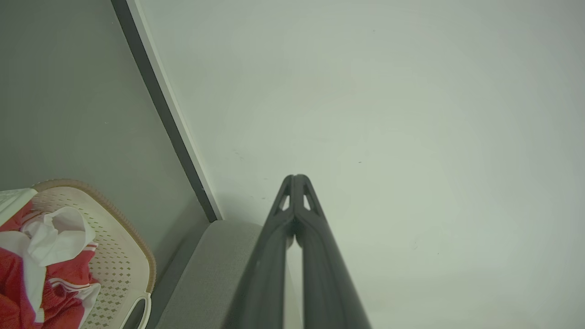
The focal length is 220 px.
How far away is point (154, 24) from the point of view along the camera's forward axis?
0.498 m

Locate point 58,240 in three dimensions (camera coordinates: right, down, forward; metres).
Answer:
(-0.385, 0.109, 0.335)

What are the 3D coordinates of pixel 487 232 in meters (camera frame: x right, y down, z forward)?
(0.690, 0.211, 0.751)

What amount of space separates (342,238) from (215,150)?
56.0 centimetres

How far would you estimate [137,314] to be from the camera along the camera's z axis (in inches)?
16.45

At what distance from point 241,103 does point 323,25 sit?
0.282 m

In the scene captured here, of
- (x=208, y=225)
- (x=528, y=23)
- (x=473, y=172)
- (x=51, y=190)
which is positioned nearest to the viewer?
(x=51, y=190)

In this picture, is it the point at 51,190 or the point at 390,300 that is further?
the point at 390,300

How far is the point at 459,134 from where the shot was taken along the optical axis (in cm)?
63.0

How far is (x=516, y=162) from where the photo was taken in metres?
0.611

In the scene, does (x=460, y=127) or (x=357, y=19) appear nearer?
(x=357, y=19)

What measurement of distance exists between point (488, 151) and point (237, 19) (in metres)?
0.778

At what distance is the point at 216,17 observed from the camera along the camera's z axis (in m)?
0.492

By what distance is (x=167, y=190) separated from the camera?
69.2cm

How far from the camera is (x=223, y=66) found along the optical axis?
21.65 inches

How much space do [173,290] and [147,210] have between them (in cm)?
23.5

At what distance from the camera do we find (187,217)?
2.542 ft

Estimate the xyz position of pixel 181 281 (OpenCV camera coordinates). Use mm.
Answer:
(-307, 294, 585)

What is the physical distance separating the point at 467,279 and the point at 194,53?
4.143 ft

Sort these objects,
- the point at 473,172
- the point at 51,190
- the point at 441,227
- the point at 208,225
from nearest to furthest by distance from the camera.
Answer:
the point at 51,190 < the point at 473,172 < the point at 441,227 < the point at 208,225

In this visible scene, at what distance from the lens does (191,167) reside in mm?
721

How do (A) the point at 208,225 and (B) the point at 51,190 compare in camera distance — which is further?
(A) the point at 208,225

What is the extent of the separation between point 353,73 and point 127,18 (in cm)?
55.9
